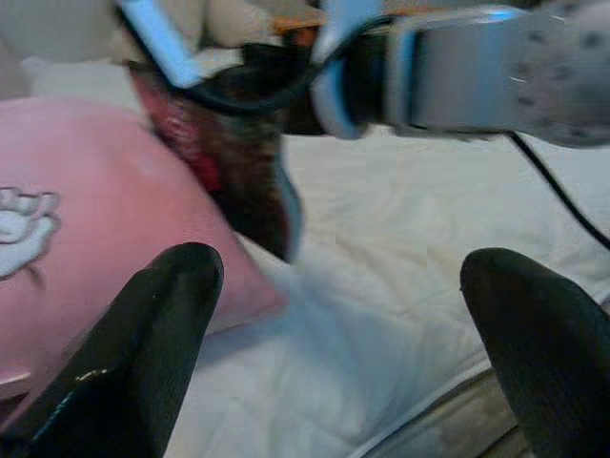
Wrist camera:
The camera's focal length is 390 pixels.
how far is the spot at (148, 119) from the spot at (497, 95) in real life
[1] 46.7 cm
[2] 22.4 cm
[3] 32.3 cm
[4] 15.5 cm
3
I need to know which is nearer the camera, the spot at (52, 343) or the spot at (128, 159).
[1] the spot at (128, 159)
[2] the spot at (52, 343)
2
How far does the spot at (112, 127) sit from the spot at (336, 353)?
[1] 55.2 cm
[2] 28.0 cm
2
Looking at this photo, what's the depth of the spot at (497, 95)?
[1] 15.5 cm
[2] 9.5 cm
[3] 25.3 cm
1
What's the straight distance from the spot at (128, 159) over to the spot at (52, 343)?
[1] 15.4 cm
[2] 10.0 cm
1
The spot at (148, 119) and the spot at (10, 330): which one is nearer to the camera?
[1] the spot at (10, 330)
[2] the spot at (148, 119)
1
